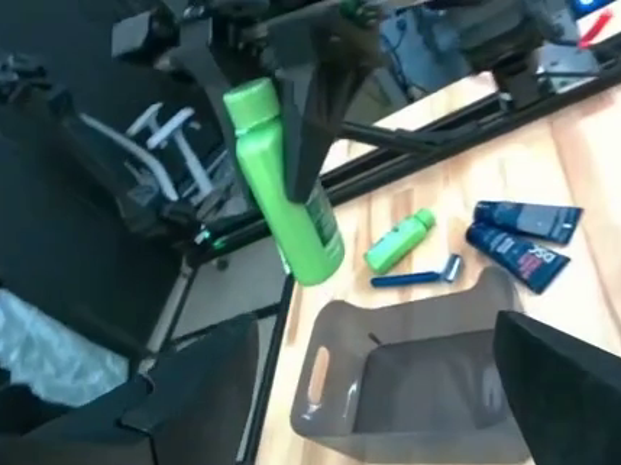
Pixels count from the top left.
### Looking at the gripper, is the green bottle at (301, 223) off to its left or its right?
Left.

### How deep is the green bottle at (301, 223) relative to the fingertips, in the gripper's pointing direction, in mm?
112 mm.

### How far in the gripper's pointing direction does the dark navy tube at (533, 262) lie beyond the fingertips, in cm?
32.6 cm.

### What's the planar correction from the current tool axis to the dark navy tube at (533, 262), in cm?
Right: 17.2 cm, then down: 10.7 cm.

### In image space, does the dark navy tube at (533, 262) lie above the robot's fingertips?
Yes.

